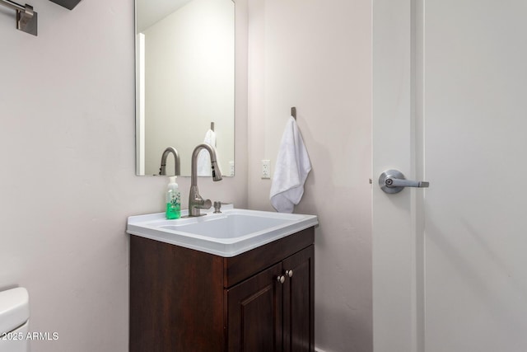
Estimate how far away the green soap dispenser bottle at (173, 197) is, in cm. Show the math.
Edges: (173, 176), (173, 219)
Real span ≈ 19.4 cm
Span in pixels = 219 − 176 = 43 px
Focal length ≈ 250 px
Depth = focal length × real span ÷ span in pixels = 250 × 19.4 ÷ 43 = 112.8 cm
